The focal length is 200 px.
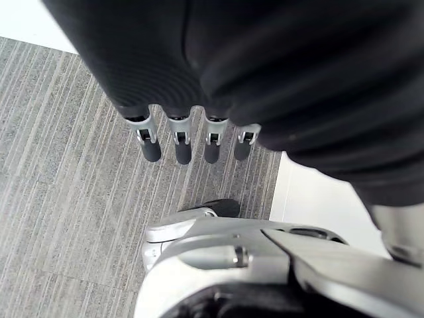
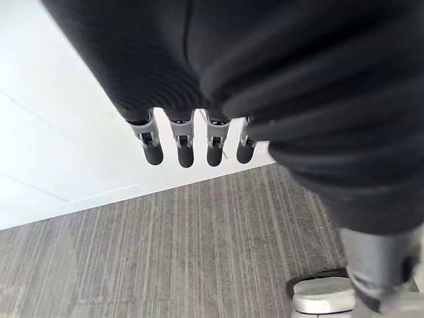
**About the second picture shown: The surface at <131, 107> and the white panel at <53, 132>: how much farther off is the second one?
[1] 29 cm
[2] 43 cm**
2

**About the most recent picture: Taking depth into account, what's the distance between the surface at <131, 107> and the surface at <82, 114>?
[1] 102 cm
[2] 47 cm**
2

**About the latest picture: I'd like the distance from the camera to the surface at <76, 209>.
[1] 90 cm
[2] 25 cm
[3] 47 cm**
1

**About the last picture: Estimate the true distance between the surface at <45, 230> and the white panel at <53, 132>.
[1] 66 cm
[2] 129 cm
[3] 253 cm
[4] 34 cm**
1

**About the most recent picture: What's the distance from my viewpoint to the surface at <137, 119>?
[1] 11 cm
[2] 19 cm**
1

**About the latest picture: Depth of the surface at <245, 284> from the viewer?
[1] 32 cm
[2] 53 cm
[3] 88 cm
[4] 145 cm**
2

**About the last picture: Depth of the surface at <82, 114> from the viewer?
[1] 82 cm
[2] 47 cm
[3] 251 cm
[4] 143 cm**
2

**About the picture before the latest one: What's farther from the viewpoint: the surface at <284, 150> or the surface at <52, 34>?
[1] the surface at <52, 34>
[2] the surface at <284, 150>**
1

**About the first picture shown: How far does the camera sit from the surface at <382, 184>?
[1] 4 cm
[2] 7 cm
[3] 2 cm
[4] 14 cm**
2

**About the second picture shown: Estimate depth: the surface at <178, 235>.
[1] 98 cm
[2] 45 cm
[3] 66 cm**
3

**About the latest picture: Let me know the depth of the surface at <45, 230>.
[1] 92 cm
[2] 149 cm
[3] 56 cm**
1

